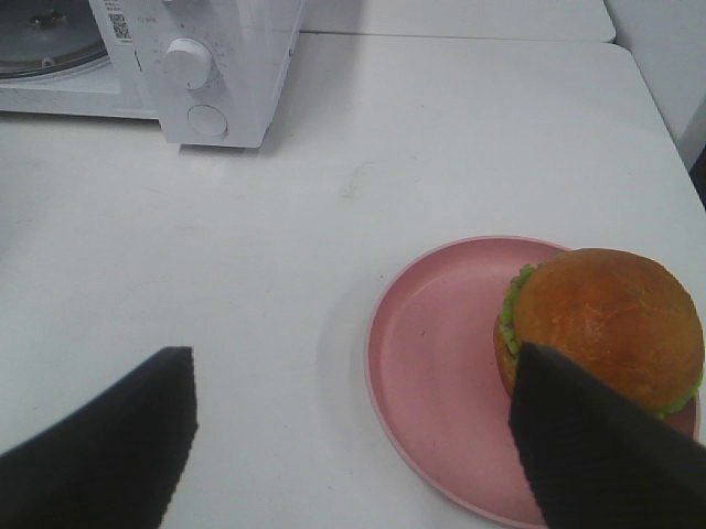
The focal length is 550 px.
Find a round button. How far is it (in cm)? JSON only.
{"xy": [188, 57], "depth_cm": 43.8}
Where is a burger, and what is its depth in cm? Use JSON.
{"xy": [611, 309], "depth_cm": 29.0}
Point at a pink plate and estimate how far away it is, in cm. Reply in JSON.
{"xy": [439, 397], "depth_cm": 36.8}
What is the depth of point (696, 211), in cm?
48.8
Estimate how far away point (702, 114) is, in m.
0.54
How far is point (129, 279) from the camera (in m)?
0.45
